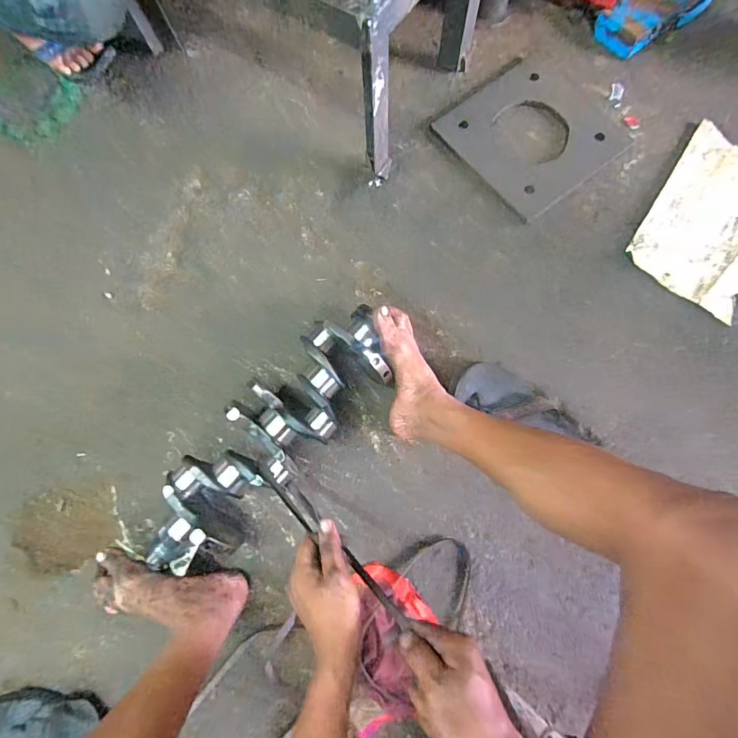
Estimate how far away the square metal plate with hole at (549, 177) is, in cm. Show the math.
Opposite edges: (482, 180), (589, 94)
Actual size ~ 28.5 cm
Size in pixels = sqrt((589 - 482)**2 + (180 - 94)**2) = 137 px
Focal length ~ 410 px
Depth = focal length * actual size / size in pixels = 410 * 28.5 / 137 = 85.3 cm
